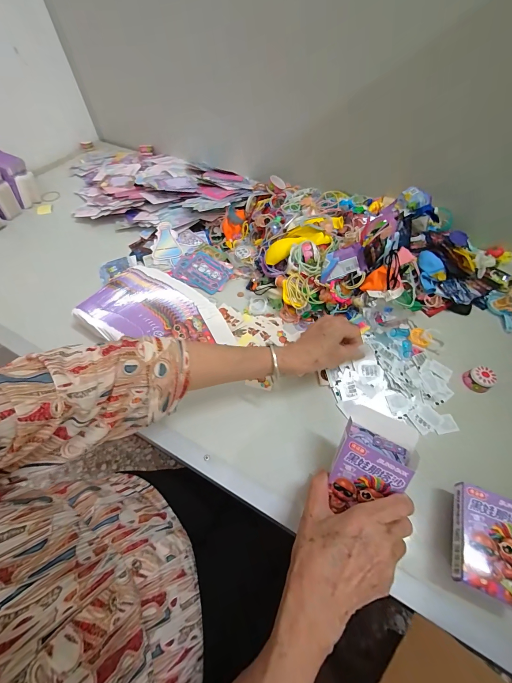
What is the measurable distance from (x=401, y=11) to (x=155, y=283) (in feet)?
1.72

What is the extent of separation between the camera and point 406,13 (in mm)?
396

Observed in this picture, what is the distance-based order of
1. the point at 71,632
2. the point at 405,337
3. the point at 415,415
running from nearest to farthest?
the point at 71,632 → the point at 415,415 → the point at 405,337

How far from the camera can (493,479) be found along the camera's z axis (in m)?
0.34

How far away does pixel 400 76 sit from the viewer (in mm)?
465

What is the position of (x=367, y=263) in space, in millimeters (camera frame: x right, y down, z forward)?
(178, -124, 454)

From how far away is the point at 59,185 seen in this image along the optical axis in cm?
73.6

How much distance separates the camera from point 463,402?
40.2cm

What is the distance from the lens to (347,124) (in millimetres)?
550

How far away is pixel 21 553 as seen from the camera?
0.21 meters

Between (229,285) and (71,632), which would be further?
(229,285)

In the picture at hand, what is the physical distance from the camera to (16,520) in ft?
0.71

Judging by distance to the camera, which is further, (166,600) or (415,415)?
(415,415)

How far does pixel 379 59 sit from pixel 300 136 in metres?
0.20

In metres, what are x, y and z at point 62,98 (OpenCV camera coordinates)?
(-0.508, -0.637, 0.743)

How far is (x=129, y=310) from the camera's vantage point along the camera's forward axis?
44.0 centimetres

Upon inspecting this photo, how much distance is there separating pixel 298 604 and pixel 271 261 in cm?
43.4

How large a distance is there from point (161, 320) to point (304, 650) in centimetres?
39.0

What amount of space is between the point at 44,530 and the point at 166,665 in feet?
0.58

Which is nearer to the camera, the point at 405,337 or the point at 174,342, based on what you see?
the point at 174,342

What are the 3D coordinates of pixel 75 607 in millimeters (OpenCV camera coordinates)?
(-142, 209, 223)

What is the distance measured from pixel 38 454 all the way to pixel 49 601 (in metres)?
0.11

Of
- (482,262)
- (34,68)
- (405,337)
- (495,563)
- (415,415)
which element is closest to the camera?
(495,563)
